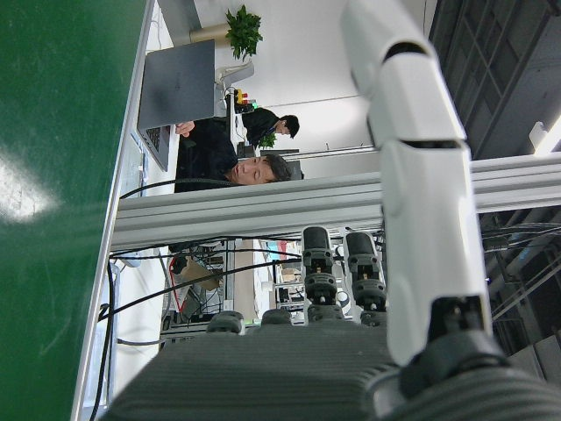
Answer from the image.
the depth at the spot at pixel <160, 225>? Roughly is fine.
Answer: 515 mm.
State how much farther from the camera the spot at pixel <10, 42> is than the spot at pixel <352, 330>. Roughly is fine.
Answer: 142 mm.
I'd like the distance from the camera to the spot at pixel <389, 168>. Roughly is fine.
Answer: 76 mm.
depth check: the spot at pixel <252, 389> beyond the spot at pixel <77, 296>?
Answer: No.
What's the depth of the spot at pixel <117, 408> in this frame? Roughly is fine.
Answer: 74 mm.
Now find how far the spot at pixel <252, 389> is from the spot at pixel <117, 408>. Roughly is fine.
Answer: 25 mm.
